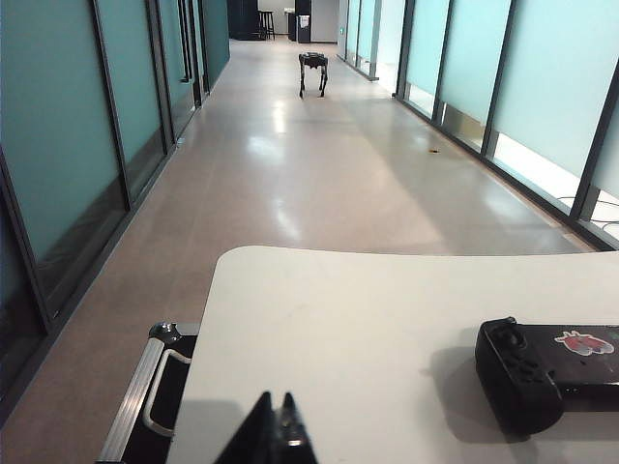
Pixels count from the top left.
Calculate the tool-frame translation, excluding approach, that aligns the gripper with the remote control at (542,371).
19.2 cm to the right, then 19.7 cm down
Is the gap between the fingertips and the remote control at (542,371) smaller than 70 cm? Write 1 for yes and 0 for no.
1
